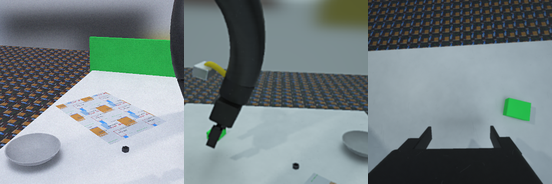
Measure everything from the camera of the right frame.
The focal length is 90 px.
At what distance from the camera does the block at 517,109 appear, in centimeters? ~17.4 cm
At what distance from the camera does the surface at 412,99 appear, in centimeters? ~23.7 cm
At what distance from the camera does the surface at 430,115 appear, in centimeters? ~22.0 cm
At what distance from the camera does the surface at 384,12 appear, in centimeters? ~168.7 cm
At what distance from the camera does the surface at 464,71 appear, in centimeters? ~23.8 cm
